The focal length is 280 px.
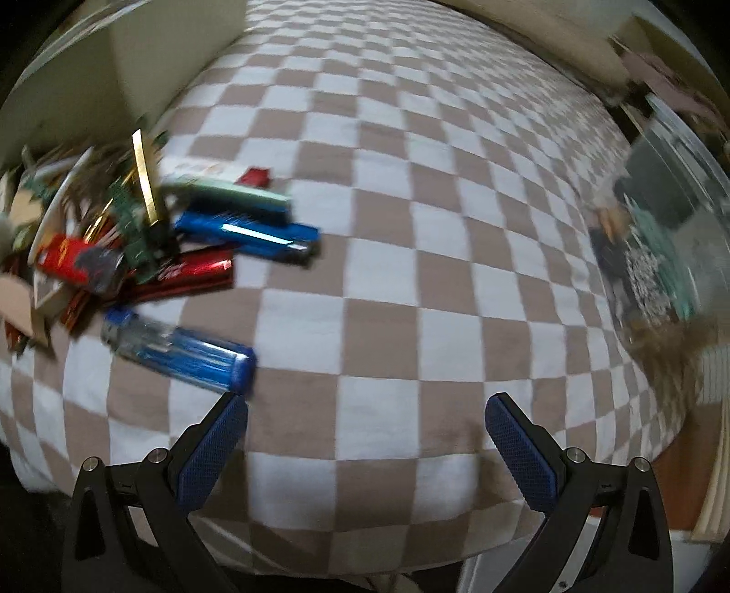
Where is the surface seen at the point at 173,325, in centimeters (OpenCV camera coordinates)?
(-8.8, 0.5, 10.6)

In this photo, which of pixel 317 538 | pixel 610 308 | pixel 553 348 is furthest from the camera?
pixel 610 308

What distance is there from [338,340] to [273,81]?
0.225 metres

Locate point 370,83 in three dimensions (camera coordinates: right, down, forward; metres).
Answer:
(0.002, -0.213, 0.196)

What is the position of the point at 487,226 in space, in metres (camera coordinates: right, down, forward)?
(0.083, -0.061, 0.177)

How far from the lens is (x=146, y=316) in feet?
0.338

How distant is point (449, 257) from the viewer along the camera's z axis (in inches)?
6.17

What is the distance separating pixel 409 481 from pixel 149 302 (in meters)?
0.151

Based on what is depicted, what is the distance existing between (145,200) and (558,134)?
48.9 cm

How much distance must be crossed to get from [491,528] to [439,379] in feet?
0.333

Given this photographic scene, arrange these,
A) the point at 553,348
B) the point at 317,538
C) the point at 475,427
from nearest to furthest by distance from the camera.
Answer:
the point at 317,538 < the point at 475,427 < the point at 553,348

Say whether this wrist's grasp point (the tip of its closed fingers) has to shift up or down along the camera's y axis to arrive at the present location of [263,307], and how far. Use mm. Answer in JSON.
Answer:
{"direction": "up", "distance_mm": 39}

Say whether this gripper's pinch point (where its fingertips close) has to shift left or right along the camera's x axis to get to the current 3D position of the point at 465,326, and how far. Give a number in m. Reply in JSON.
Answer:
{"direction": "right", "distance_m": 0.051}

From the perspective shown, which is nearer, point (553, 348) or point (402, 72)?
point (553, 348)

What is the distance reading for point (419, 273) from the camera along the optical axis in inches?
5.79

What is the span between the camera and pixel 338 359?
4.81 inches

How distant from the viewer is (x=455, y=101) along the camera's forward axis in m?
0.223

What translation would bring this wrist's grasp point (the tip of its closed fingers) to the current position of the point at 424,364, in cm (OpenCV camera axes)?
(2.6, -1.2, 0.4)

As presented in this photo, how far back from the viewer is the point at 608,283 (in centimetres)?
21.9

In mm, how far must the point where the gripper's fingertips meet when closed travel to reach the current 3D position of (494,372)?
71

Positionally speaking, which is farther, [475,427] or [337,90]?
[337,90]

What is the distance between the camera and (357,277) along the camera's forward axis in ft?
0.448

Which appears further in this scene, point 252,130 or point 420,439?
point 252,130

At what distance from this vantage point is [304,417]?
0.362 ft

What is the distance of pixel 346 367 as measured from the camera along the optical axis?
0.123 m

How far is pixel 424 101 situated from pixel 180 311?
0.260m

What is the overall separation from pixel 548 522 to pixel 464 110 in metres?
0.318
